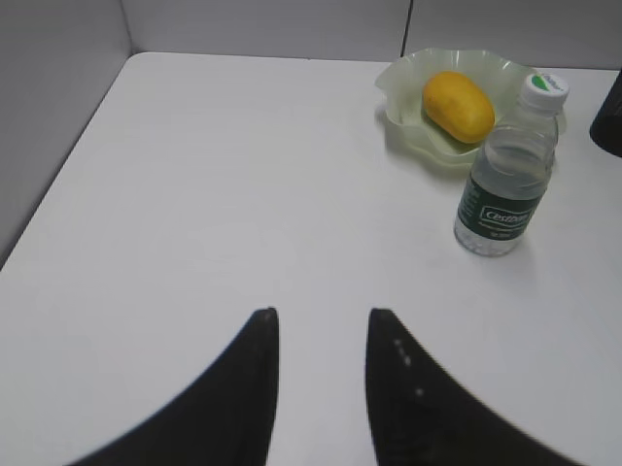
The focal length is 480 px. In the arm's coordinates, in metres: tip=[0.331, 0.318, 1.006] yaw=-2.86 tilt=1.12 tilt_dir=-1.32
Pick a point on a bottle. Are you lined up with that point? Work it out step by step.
Bottle: pixel (505, 180)
Going straight down, the gripper lands: below the image
Offset right in the image ≈ 0.162 m
Offset up in the image ≈ 0.229 m
Image right, in the arm's axes = (cos(yaw), sin(yaw)) = (cos(-2.86), sin(-2.86)) = (-0.961, -0.278)
Image up, in the arm's axes = (-sin(yaw), cos(yaw)) = (0.278, -0.961)
Move = offset right × image right + offset up × image up = 0.162 × (-0.961, -0.278) + 0.229 × (0.278, -0.961) = (-0.092, -0.265) m
Target = tip + move = (0.331, 0.318) + (-0.092, -0.265) = (0.239, 0.053) m
Distance to move = √((-0.092)² + (-0.265)²) = 0.281 m
Lined up (within 0.02 m)? 0.281 ≥ 0.02, so no
